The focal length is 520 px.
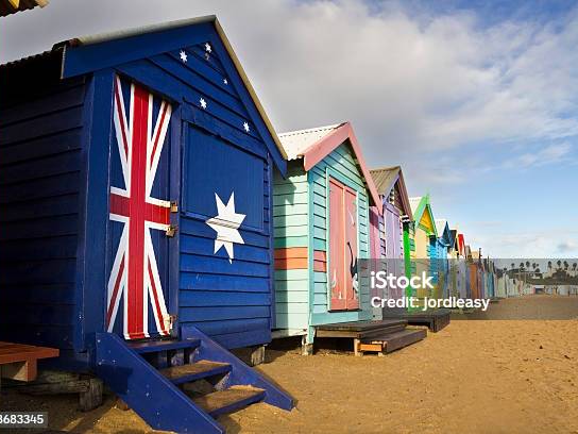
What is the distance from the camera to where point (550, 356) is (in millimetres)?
9908

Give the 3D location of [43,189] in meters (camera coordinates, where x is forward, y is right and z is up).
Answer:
(4.94, -2.29, 0.25)

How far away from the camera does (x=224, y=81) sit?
7.02 meters

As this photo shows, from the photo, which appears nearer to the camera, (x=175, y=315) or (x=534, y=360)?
(x=175, y=315)

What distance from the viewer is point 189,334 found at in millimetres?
5577

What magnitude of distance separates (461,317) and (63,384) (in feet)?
65.4

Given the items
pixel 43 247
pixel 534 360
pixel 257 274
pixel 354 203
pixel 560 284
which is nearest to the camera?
pixel 43 247

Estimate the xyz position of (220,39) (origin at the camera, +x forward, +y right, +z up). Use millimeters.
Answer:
(6895, -897, 2317)

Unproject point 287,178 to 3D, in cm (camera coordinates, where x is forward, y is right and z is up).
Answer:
(939, -3, 69)

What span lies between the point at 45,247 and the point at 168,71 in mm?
2378

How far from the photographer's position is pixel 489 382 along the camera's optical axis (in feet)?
23.8

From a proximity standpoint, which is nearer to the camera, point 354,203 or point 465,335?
point 354,203

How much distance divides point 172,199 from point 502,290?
5768 cm

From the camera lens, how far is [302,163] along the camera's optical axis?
9060mm

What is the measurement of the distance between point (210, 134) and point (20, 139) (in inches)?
86.2

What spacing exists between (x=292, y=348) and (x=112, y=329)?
203 inches

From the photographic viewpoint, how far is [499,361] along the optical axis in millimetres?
9393

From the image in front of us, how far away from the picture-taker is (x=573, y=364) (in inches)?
356

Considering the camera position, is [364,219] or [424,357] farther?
[364,219]

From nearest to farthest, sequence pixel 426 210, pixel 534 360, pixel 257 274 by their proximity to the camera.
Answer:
pixel 257 274 < pixel 534 360 < pixel 426 210

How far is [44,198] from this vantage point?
16.1ft

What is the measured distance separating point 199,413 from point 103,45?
11.2 ft

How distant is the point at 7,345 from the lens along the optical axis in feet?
11.8
